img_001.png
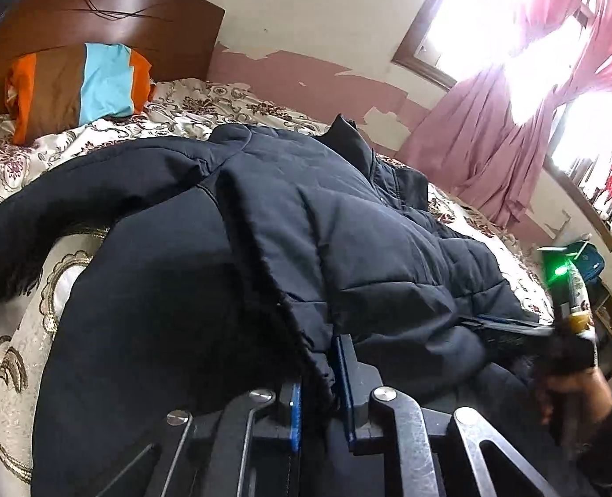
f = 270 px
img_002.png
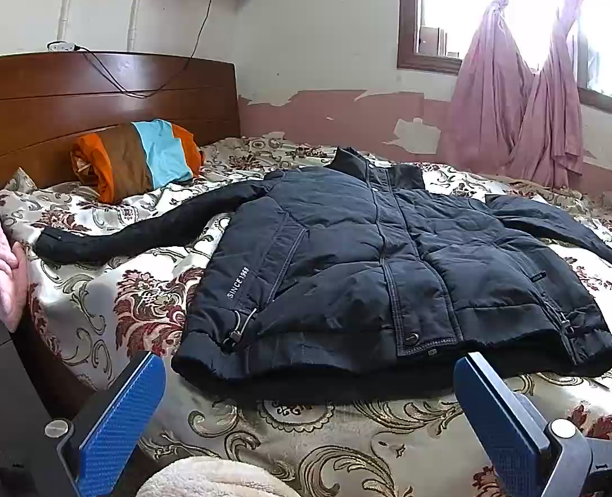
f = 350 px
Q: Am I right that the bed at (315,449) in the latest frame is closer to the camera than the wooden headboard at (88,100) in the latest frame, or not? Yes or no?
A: yes
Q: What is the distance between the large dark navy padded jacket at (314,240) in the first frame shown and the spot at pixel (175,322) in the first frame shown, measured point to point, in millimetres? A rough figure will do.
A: distance from the large dark navy padded jacket at (314,240) in the first frame shown to the spot at pixel (175,322) in the first frame shown is roughly 73 millimetres
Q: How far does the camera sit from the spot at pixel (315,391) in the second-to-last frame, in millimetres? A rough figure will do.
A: In camera coordinates, the spot at pixel (315,391) in the second-to-last frame has a depth of 94 millimetres.
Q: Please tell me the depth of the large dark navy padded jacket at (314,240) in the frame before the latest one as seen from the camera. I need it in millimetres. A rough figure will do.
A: The large dark navy padded jacket at (314,240) in the frame before the latest one lies at roughly 131 millimetres from the camera.
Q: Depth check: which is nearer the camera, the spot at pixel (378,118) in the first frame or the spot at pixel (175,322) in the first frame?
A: The spot at pixel (378,118) in the first frame and the spot at pixel (175,322) in the first frame differ in depth, and the closer of them is the spot at pixel (175,322) in the first frame.
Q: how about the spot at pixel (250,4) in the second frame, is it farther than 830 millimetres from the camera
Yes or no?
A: yes
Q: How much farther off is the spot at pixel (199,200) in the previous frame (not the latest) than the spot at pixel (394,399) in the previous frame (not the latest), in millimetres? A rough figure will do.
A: Along the optical axis, the spot at pixel (199,200) in the previous frame (not the latest) is offset behind the spot at pixel (394,399) in the previous frame (not the latest) by 84 millimetres.
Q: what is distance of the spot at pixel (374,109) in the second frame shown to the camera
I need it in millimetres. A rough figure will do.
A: The camera sees the spot at pixel (374,109) in the second frame shown at a depth of 1546 millimetres.
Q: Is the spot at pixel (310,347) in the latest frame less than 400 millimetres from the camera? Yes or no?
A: yes
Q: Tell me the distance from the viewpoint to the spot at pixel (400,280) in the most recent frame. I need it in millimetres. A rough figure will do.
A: As far as I can tell, the spot at pixel (400,280) in the most recent frame is 343 millimetres from the camera.
